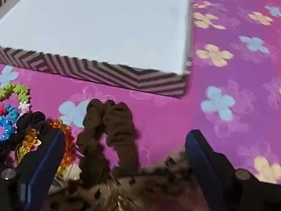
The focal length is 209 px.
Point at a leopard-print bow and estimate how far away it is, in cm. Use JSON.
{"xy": [98, 195], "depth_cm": 12.8}
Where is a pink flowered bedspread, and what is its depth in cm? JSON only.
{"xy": [269, 21], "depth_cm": 27.3}
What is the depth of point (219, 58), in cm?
22.8
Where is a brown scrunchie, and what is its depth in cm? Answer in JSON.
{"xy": [108, 134], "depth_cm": 16.8}
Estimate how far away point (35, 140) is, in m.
0.17
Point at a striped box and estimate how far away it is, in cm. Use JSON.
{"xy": [78, 67], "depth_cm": 20.1}
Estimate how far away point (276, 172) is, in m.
0.14
